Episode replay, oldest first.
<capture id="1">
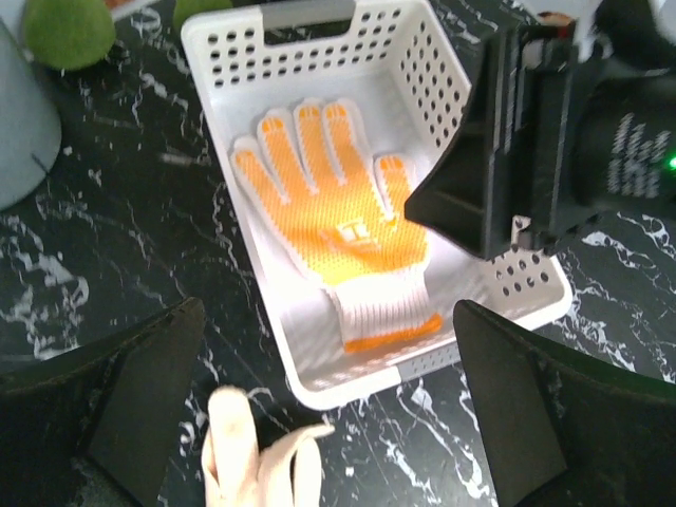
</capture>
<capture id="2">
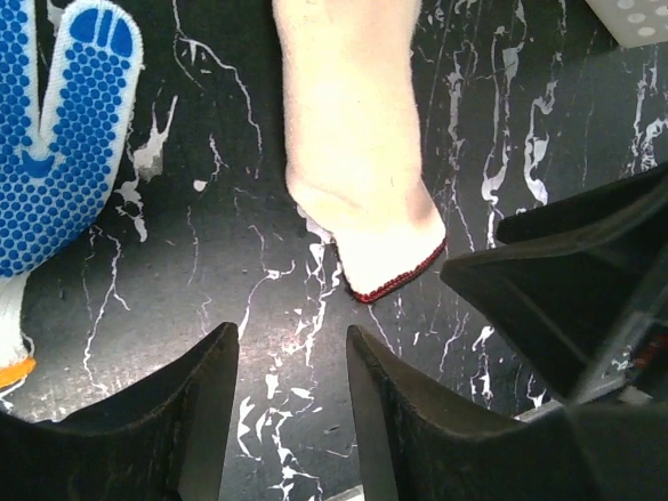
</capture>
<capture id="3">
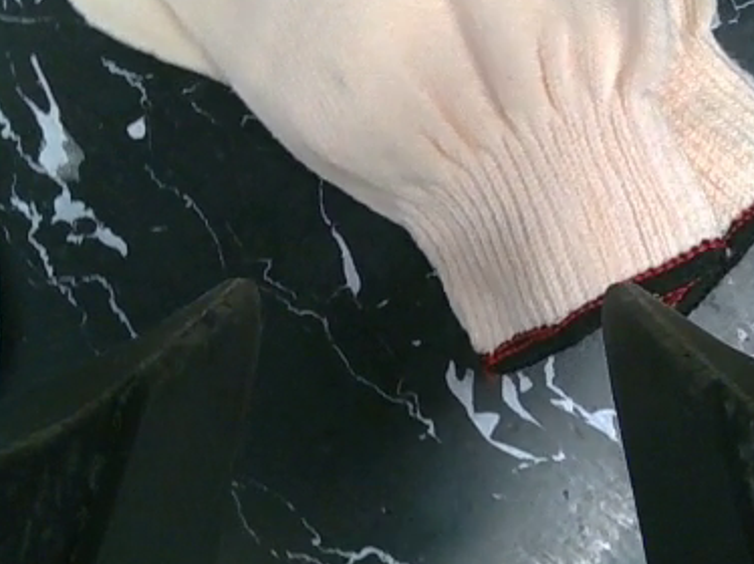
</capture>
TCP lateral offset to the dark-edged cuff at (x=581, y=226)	right 1.4 in
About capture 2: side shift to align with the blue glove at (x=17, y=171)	left 4.1 in
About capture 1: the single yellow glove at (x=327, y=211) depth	13.9 in
